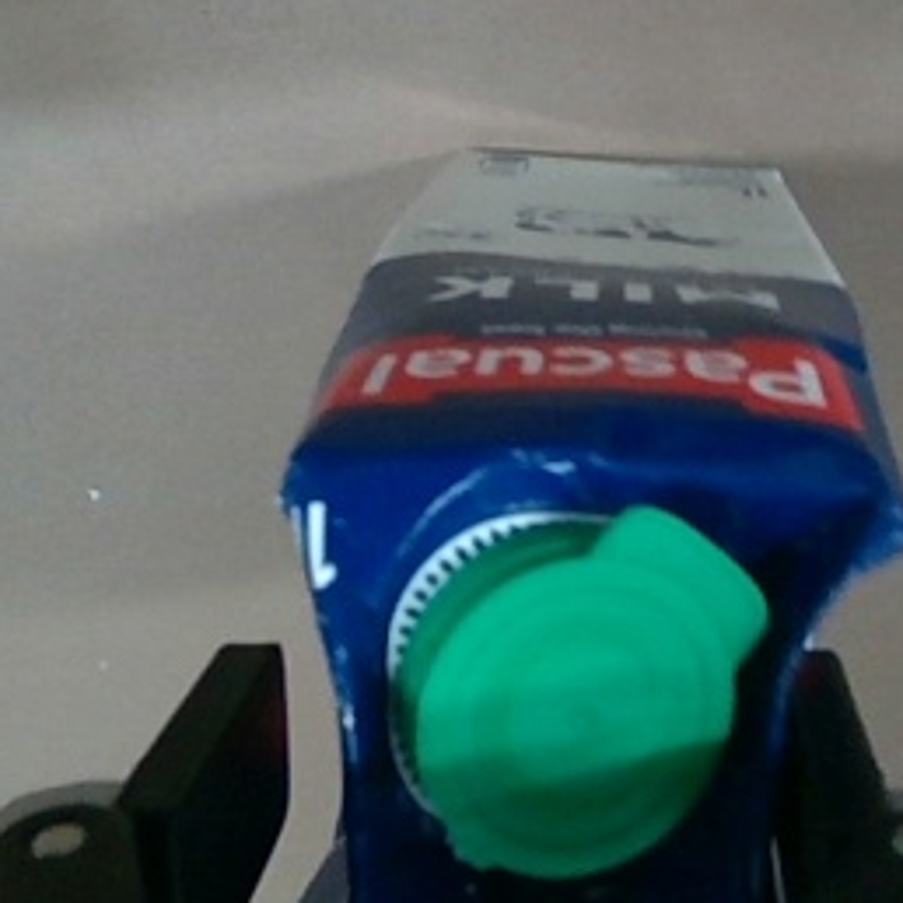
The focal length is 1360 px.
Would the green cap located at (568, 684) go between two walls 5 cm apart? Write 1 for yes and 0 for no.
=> 1
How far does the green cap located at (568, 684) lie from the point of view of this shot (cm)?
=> 10.9 cm
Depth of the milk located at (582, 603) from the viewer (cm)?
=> 10.8 cm
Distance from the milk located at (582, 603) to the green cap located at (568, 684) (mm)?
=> 7 mm
